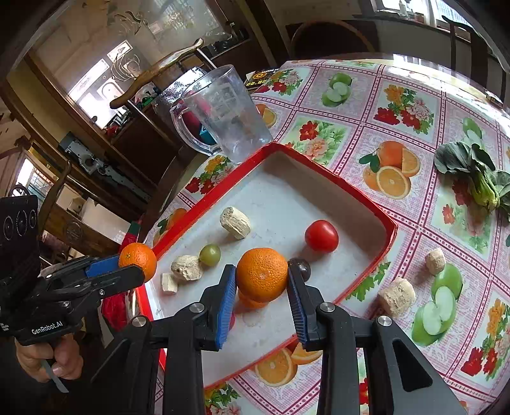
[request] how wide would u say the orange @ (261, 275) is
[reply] 30 millimeters
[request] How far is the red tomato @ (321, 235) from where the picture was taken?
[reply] 177 millimeters
